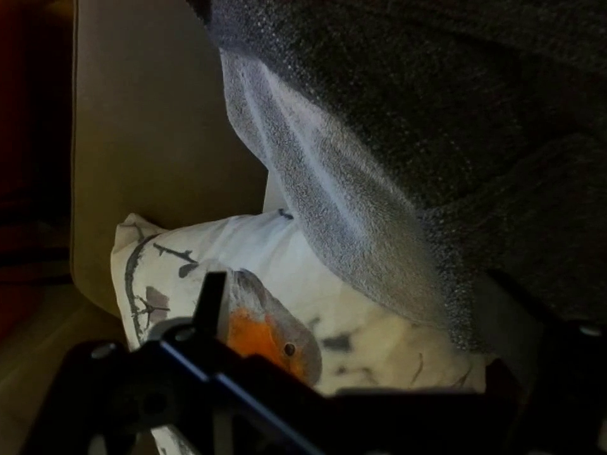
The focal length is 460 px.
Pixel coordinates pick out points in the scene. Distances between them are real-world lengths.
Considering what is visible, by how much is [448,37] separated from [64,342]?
27.86 inches

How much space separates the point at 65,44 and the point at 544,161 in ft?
2.296

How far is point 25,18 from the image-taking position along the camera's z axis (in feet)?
2.270

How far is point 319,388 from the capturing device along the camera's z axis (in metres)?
0.381

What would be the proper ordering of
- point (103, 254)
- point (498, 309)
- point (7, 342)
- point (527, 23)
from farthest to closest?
point (7, 342) > point (103, 254) > point (527, 23) > point (498, 309)

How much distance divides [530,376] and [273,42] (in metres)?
0.212

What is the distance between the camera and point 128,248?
1.664ft

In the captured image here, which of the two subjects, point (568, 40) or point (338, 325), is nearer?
point (568, 40)

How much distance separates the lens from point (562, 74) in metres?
0.267

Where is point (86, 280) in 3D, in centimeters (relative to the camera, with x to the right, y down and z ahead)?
(-34.5, 8.5, 71.4)

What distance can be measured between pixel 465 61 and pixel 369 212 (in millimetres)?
110

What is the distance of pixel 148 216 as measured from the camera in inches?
22.46

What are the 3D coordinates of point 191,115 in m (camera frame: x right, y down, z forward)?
(-0.118, -0.118, 0.479)

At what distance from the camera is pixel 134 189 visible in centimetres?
56.3

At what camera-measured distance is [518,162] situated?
11.28 inches

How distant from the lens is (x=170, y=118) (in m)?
0.492

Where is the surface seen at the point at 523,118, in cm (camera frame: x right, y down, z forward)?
(12.7, -6.4, 28.2)

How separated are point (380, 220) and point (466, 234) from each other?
5.7 cm

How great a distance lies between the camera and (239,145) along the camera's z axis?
18.47 inches

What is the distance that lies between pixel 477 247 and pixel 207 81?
299 mm

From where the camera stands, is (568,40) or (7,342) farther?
(7,342)

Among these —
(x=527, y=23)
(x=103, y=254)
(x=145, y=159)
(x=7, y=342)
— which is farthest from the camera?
(x=7, y=342)

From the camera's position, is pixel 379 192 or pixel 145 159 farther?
pixel 145 159
